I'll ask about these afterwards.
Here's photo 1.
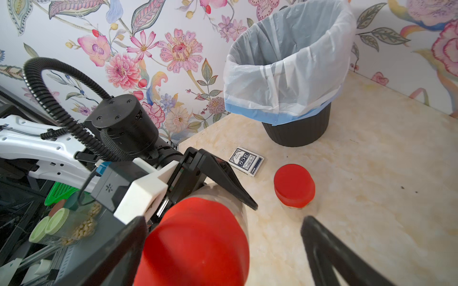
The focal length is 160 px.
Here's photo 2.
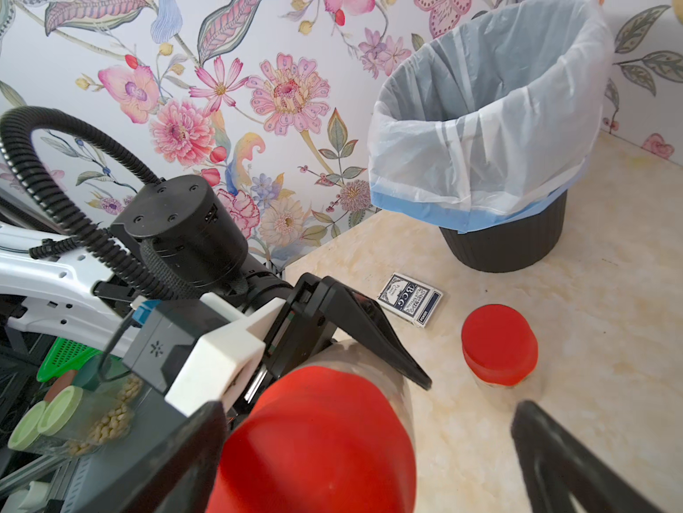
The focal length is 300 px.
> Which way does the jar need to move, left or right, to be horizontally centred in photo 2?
right
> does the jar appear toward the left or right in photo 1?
left
